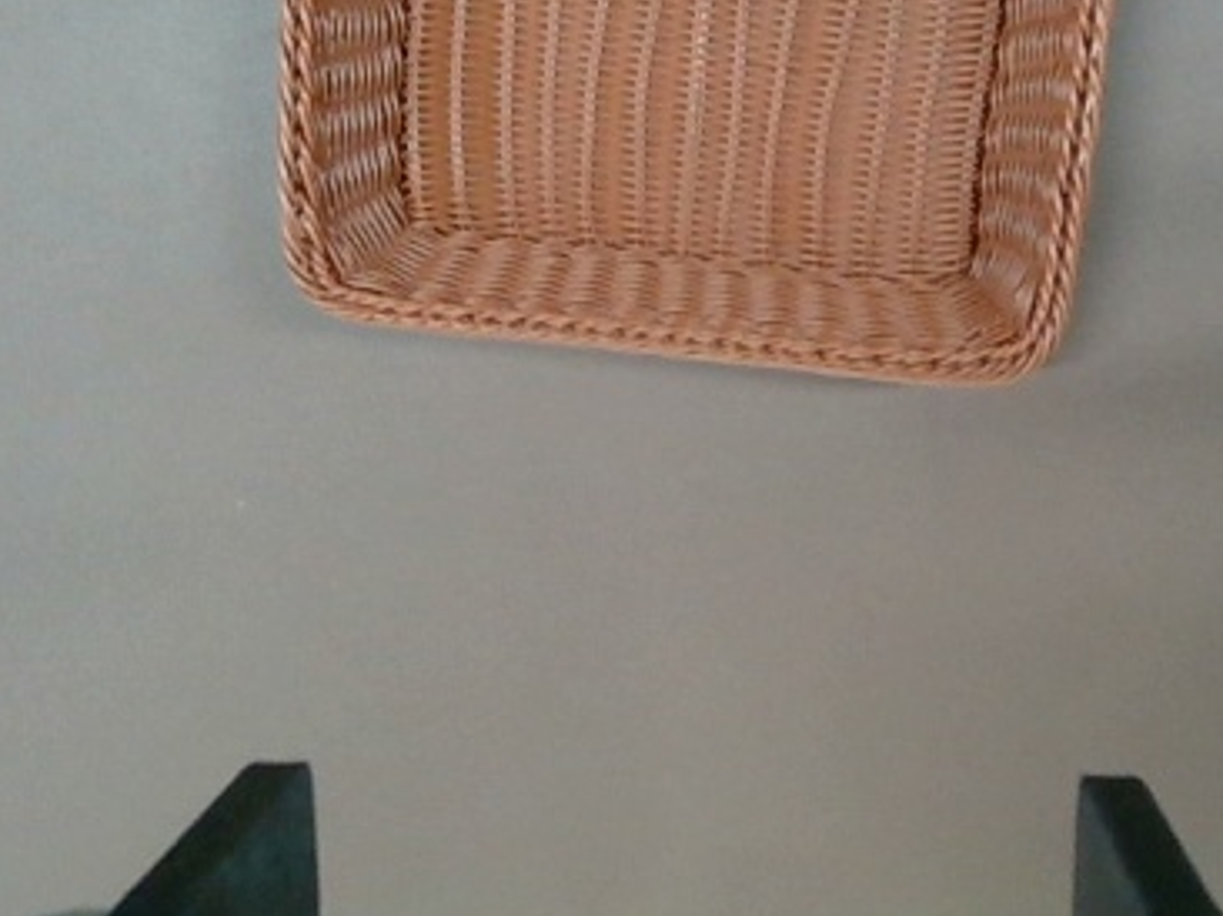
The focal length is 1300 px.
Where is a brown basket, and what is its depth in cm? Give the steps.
Pixel: (690, 55)
Edge pixels: (285, 12), (1096, 100)
Span in the image = √((1096 − 285)² + (100 − 12)²) = 816 px
Real span ≈ 34.4 cm
Depth = focal length × real span ÷ span in the image = 1300 × 34.4 ÷ 816 = 54.8 cm
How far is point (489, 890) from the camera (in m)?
0.695
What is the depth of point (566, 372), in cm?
63.7
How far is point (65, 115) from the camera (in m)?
0.614
